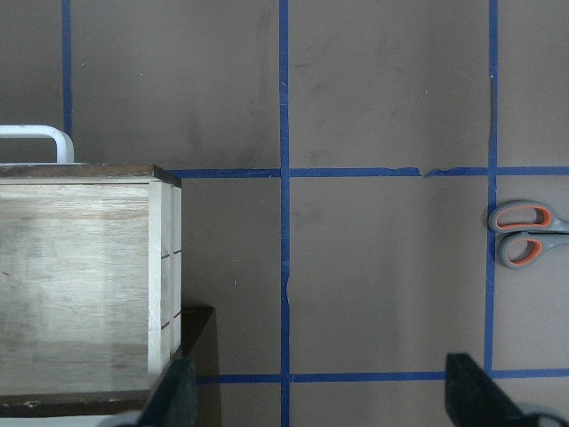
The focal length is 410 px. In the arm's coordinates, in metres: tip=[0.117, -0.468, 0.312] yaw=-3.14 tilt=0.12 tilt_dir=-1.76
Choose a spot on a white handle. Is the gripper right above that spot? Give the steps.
White handle: pixel (20, 131)
Where the gripper would land: (293, 268)
Gap right in the image: about -0.209 m
Gap up in the image: about 0.127 m
Image right, in the arm's axes = (cos(yaw), sin(yaw)) = (cos(-3.14), sin(-3.14)) = (-1.000, -0.002)
Image up, in the arm's axes = (-sin(yaw), cos(yaw)) = (0.002, -1.000)
Move = gap right * image right + gap up * image up = -0.209 * (-1.000, -0.002) + 0.127 * (0.002, -1.000) = (0.209, -0.127) m
Target = tip + move = (0.117, -0.468) + (0.209, -0.127) = (0.326, -0.595) m
Distance to move = sqrt(0.209^2 + (-0.127)^2) = 0.245 m
Lined up (within 0.02 m)? 0.245 >= 0.02, so no
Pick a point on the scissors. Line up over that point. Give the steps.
Scissors: pixel (542, 235)
Where the gripper would land: (293, 268)
Gap right in the image: about 0.286 m
Gap up in the image: about 0.033 m
Image right, in the arm's axes = (cos(yaw), sin(yaw)) = (cos(-3.14), sin(-3.14)) = (-1.000, -0.002)
Image up, in the arm's axes = (-sin(yaw), cos(yaw)) = (0.002, -1.000)
Move = gap right * image right + gap up * image up = 0.286 * (-1.000, -0.002) + 0.033 * (0.002, -1.000) = (-0.286, -0.034) m
Target = tip + move = (0.117, -0.468) + (-0.286, -0.034) = (-0.169, -0.502) m
Distance to move = sqrt((-0.286)^2 + (-0.034)^2) = 0.288 m
Already lined up (within 0.02 m)? 0.288 >= 0.02, so no
